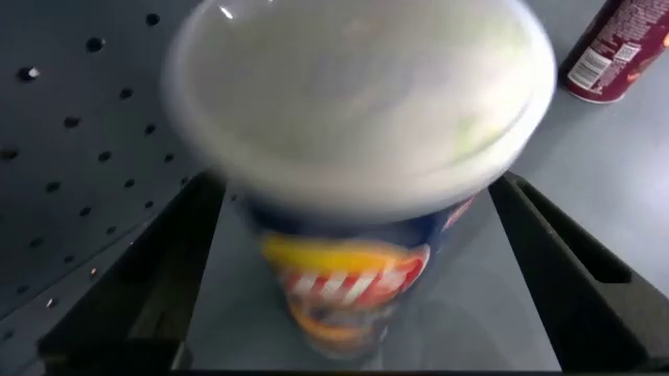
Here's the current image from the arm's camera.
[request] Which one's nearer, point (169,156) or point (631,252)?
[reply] point (169,156)
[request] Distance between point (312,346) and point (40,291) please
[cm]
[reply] 16.8
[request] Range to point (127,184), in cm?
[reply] 20.6
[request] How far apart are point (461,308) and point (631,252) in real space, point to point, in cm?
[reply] 14.5
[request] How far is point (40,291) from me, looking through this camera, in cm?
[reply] 20.4
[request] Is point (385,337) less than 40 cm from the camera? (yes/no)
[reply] Yes.
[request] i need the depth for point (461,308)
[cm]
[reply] 24.0
